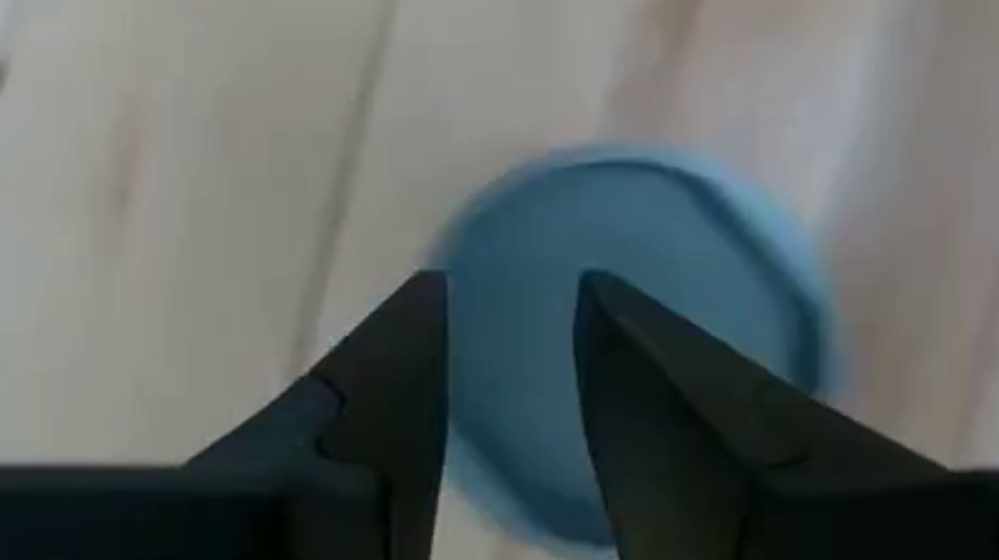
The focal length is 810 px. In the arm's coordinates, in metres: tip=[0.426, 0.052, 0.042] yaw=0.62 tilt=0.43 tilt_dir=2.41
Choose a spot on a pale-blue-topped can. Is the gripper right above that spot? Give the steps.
Pale-blue-topped can: pixel (519, 317)
Spot straight below the gripper: (518, 304)
Offset right in the image ≈ 0.000 m
Offset up in the image ≈ -0.001 m
Image right, in the arm's axes = (cos(yaw), sin(yaw)) = (cos(0.62), sin(0.62)) = (0.814, 0.581)
Image up, in the arm's axes = (-sin(yaw), cos(yaw)) = (-0.581, 0.814)
Move = offset right * image right + offset up * image up = 0.000 * (0.814, 0.581) + (-0.001) * (-0.581, 0.814) = (0.001, -0.001) m
Goal = tip + move = (0.426, 0.052) + (0.001, -0.001) = (0.427, 0.051) m
Distance to move = sqrt(0.001^2 + (-0.001)^2) = 0.001 m
Lined up (within 0.02 m)? 0.001 < 0.02, so yes
